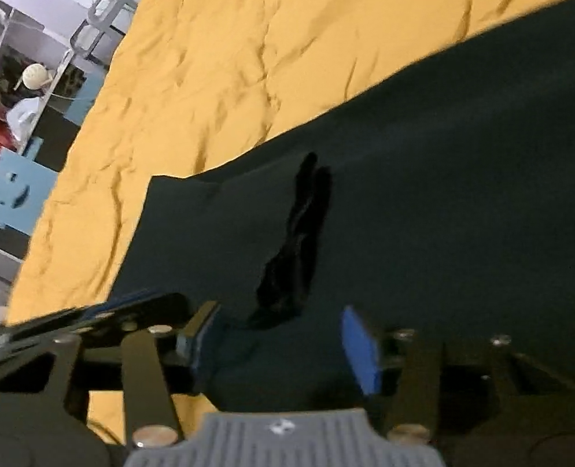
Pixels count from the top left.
1. Give a pixel on the pants, and its distance along the optical axis in inches.
(521, 179), 6.2 in
2. Find the distance between pixel (217, 75) and the camera. [inches] Digits only.
21.2
